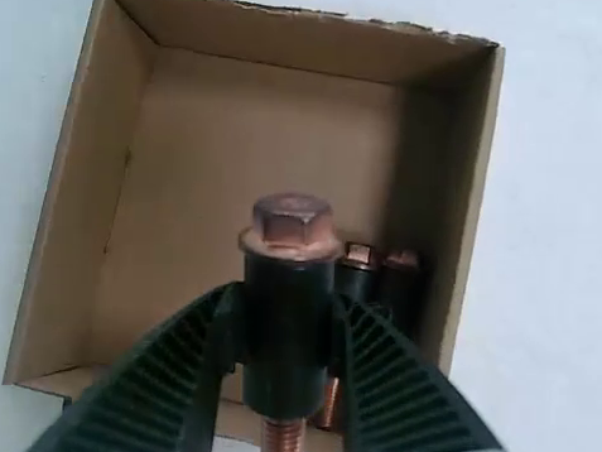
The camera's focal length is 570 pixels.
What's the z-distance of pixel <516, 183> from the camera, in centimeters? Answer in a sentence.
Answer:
The distance from the camera to pixel <516, 183> is 24.6cm.
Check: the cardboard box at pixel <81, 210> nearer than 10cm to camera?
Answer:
nope
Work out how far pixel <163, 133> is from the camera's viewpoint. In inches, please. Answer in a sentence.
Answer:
In camera coordinates, pixel <163, 133> has a depth of 10.3in.
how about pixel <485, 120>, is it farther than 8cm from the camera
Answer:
yep
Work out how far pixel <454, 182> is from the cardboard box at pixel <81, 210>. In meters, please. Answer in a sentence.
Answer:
The distance from pixel <454, 182> to the cardboard box at pixel <81, 210> is 0.149m.
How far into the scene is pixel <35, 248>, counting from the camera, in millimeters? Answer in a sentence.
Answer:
The range from the camera to pixel <35, 248> is 211mm.
